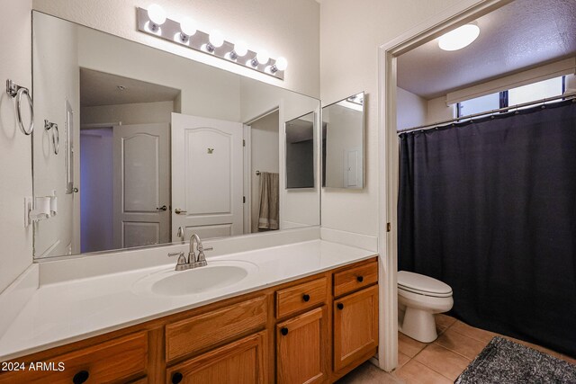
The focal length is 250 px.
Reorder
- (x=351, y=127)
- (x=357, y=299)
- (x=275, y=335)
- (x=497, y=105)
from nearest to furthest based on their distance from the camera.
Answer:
(x=275, y=335)
(x=357, y=299)
(x=351, y=127)
(x=497, y=105)

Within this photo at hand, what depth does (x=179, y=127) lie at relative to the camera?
1425 mm

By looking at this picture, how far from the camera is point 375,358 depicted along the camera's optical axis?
162cm

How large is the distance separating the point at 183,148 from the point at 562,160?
2612mm

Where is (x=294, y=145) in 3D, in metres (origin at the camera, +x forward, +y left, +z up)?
(1.93, -0.05, 0.36)

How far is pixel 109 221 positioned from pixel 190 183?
0.43 meters

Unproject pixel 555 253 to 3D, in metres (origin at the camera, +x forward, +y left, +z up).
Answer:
(1.82, -1.95, -0.45)

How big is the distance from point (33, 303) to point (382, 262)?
1648 mm

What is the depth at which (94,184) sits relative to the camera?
1.20 meters

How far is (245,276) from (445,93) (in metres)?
3.40

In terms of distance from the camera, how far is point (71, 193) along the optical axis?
3.80 ft

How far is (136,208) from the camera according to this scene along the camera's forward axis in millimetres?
1308

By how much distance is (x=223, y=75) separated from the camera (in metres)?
1.55

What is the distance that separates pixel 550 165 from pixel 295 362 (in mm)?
2260

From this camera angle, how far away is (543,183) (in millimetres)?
1887

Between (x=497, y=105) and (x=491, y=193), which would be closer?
(x=491, y=193)

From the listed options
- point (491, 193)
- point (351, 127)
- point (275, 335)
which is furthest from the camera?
point (491, 193)

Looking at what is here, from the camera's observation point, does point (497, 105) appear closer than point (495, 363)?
No

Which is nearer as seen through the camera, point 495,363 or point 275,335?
point 275,335

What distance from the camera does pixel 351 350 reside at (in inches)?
56.1

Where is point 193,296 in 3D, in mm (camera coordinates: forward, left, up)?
(944, 358, -394)

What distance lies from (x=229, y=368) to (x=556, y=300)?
7.66 feet

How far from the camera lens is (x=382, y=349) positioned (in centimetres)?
158
